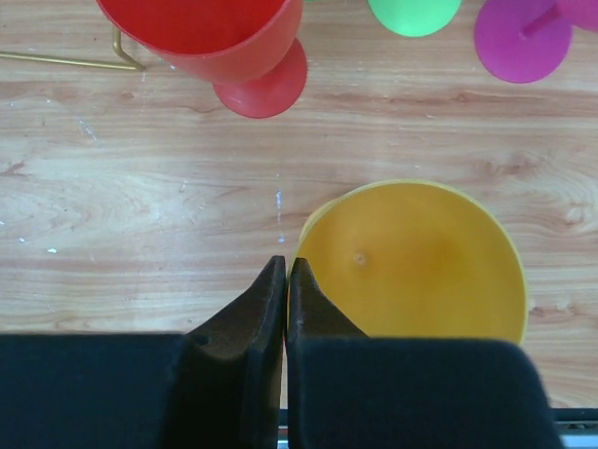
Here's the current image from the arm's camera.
<question>Tell me the distance from the viewpoint to the surface at (86, 222).</question>
<answer>About 32.5 centimeters</answer>
<question>Tell me the distance from the viewpoint to the surface at (517, 154).</question>
<answer>About 31.1 centimeters</answer>
<question>Tell me the distance from the viewpoint to the surface at (339, 194).</question>
<answer>About 31.8 centimeters</answer>
<question>Tell me the distance from the viewpoint to the surface at (60, 90).</question>
<answer>About 31.3 centimeters</answer>
<question>Tell me the distance from the viewpoint to the surface at (341, 23).</question>
<answer>About 30.2 centimeters</answer>
